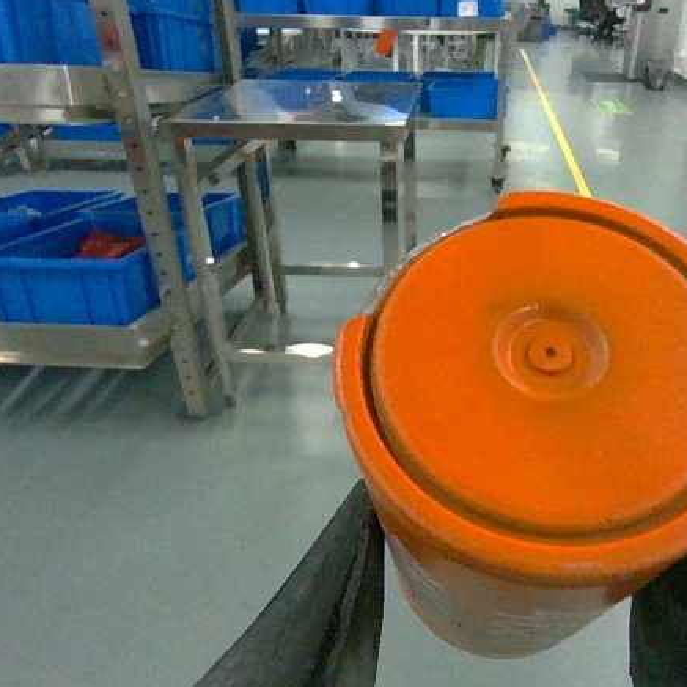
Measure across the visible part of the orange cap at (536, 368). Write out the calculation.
True size ≈ 4.1 cm
Edge pixels: (451, 234), (662, 565)
Size in the image = sqrt((662 - 451)^2 + (565 - 234)^2) = 393 px
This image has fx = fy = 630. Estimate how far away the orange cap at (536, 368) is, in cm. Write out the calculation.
Distance from the camera = focal length * true size / size in the image = 630 * 4.1 / 393 = 6.6 cm
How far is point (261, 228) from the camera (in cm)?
207.9
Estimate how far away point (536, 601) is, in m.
0.069
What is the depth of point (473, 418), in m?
0.064
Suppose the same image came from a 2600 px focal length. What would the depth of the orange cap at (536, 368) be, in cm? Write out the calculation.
Distance from the camera = focal length * true size / size in the image = 2600 * 4.1 / 393 = 27.1 cm
